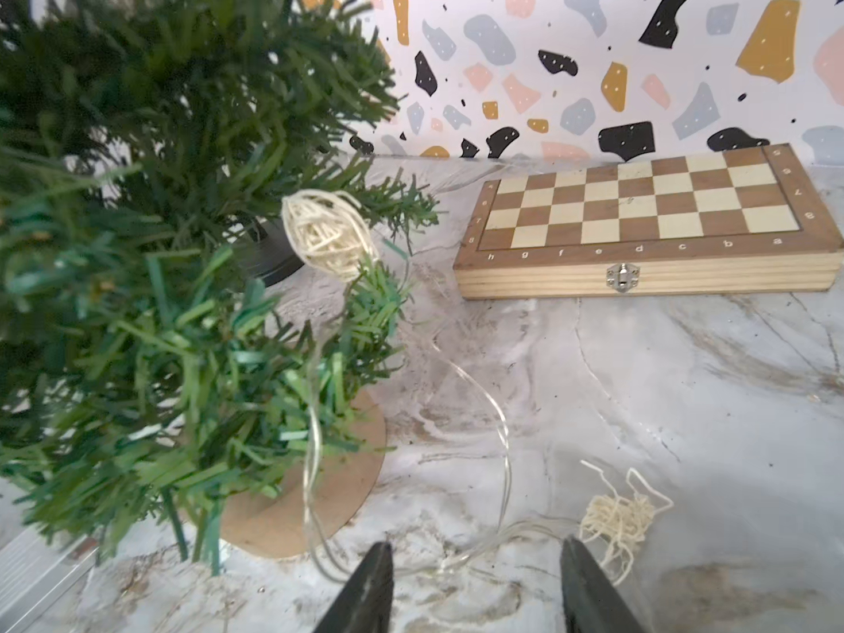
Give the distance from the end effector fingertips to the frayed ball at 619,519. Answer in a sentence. From the end effector fingertips to the frayed ball at 619,519 it is 0.116 m.
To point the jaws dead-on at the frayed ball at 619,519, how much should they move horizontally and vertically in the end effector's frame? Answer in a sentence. The in-plane displacement from the gripper axis to the frayed ball at 619,519 amounts to 0.067 m right and 0.066 m down.
